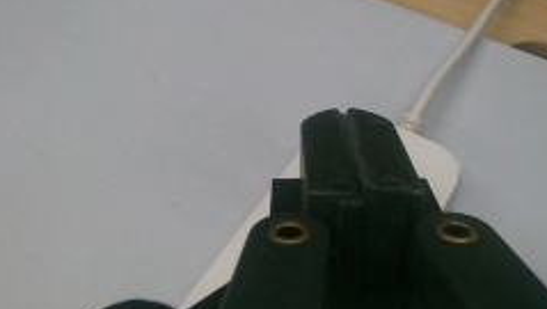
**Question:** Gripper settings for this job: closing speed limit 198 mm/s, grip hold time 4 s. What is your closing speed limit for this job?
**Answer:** 198 mm/s

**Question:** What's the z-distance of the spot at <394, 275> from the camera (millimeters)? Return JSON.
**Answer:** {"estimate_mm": 79}

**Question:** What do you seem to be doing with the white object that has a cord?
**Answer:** Reaching for or handling it

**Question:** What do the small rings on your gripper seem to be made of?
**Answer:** Brass or similar metal

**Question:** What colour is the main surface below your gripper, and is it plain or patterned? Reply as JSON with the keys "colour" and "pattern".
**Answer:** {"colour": "pale grey", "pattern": "plain"}

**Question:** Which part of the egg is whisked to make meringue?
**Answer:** The egg white

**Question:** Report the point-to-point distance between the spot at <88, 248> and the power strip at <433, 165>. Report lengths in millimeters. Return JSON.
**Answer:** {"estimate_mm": 166}

